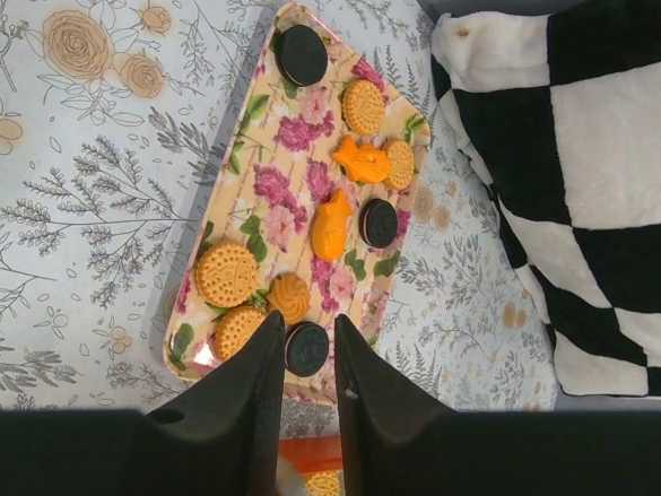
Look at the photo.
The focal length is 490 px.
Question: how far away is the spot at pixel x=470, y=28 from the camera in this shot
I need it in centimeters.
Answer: Around 47.4 centimeters.

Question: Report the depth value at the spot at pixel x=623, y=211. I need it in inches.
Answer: Around 18.4 inches.

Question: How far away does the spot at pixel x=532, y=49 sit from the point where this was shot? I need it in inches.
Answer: Around 18.2 inches.

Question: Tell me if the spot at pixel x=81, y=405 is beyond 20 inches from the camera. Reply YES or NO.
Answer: NO.

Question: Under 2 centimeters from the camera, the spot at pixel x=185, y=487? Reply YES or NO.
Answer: NO.

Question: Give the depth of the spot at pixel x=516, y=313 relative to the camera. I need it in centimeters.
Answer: Around 70.8 centimeters.

